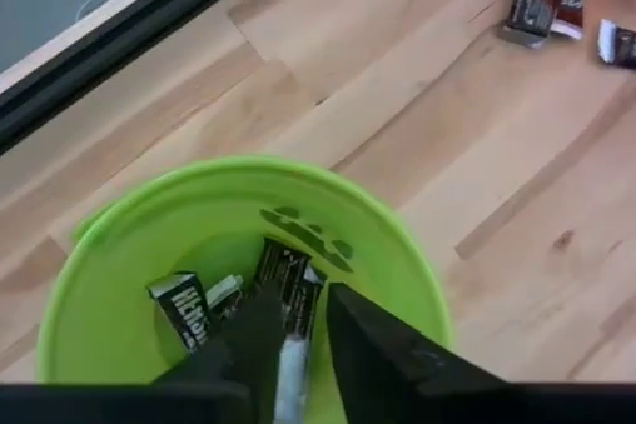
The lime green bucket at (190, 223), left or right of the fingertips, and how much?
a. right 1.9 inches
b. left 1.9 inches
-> b
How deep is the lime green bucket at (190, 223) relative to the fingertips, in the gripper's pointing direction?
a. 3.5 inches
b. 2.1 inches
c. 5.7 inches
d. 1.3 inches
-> a
